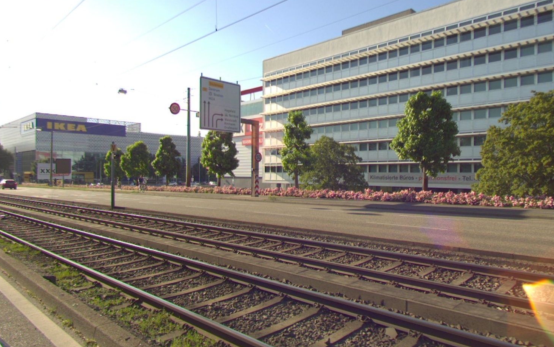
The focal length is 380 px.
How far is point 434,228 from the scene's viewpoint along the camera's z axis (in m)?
11.1

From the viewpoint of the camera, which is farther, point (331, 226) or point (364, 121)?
point (364, 121)

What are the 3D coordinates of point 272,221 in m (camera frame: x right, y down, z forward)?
(-0.13, 1.66, 13.51)

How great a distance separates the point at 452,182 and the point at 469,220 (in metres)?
39.5

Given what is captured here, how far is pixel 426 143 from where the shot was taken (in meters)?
21.6

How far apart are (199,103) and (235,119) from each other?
3056 millimetres

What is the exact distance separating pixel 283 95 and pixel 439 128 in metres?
52.5

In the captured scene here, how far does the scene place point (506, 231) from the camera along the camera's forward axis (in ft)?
34.8

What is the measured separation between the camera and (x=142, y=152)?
188 feet

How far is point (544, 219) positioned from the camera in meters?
13.8

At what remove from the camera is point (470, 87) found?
47.3 meters

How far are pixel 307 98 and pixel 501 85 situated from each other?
32.6 m

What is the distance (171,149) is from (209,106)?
23603 mm

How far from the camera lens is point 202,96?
84.9 feet

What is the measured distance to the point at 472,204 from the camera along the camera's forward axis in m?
19.5

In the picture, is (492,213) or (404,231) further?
(492,213)

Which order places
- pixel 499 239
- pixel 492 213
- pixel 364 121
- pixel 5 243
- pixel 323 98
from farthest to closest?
pixel 323 98 → pixel 364 121 → pixel 492 213 → pixel 5 243 → pixel 499 239

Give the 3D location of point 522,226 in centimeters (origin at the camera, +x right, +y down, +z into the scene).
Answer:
(773, 163, 1135)

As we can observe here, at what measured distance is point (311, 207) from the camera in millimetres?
21291

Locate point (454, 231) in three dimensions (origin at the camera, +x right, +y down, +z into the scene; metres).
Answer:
(5.04, 1.61, 10.41)

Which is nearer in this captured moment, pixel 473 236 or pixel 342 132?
pixel 473 236

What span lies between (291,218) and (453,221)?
5892 mm

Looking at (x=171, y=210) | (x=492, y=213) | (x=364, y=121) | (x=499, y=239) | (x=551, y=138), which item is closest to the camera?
(x=499, y=239)
